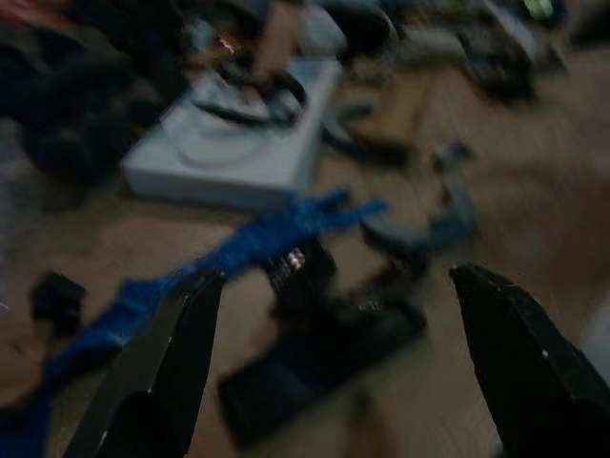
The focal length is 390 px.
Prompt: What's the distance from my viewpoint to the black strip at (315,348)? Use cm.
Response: 14.9 centimeters

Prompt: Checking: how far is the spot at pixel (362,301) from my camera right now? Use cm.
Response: 16.3 centimeters

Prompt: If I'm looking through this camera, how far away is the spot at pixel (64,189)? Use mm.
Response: 236 millimeters

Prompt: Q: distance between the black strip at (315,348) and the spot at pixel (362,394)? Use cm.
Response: 2.4 centimeters

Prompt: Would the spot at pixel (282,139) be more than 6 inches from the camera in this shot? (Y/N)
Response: Y

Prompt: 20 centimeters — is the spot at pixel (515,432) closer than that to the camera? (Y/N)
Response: Y

